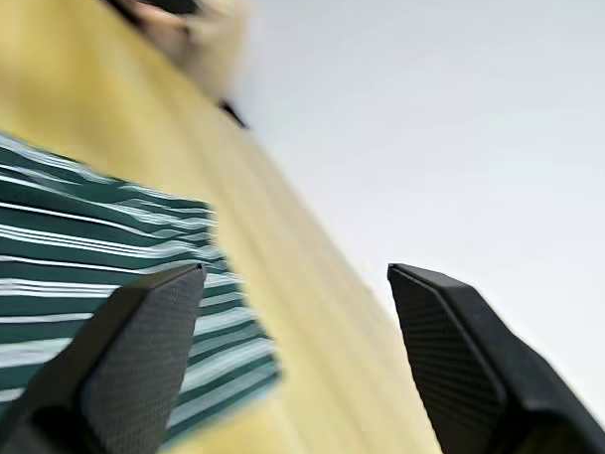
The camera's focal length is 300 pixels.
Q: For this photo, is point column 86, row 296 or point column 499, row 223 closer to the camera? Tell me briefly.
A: Point column 86, row 296 is closer.
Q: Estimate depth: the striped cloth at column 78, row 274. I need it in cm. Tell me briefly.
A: Looks like 19.2 centimeters.
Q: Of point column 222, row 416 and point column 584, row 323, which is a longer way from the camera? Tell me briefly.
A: Point column 584, row 323, by depth.
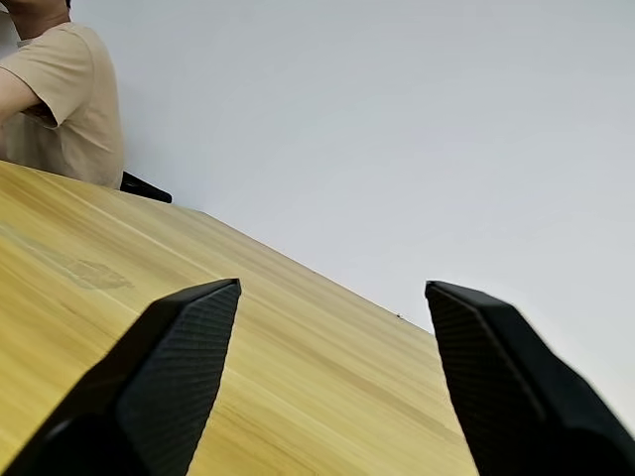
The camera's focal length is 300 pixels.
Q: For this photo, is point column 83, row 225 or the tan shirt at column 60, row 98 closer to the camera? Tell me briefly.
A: Point column 83, row 225 is closer.
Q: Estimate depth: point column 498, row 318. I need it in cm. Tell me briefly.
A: Looks like 6.5 centimeters.
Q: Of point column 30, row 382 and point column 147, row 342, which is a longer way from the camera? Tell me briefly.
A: Point column 30, row 382, by depth.
